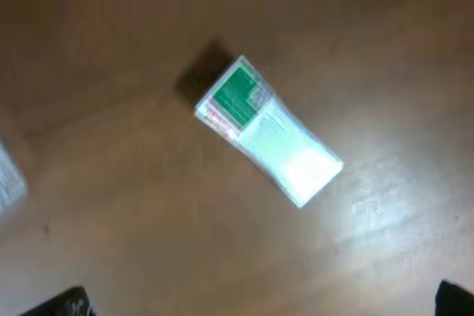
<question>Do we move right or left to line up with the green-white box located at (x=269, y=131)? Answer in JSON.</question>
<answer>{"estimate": "right"}</answer>
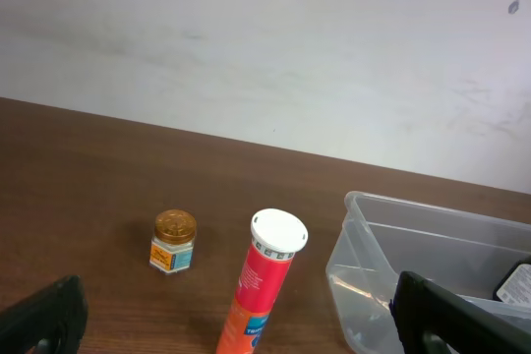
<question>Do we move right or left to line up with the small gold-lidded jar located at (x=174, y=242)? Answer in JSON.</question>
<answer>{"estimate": "left"}</answer>
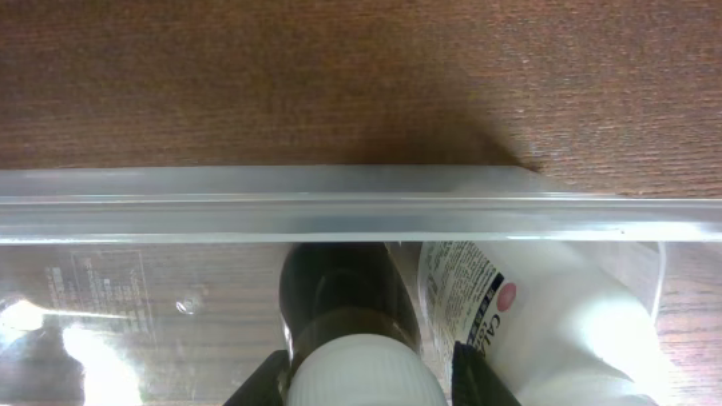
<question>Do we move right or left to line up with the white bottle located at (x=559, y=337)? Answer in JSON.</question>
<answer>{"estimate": "right"}</answer>
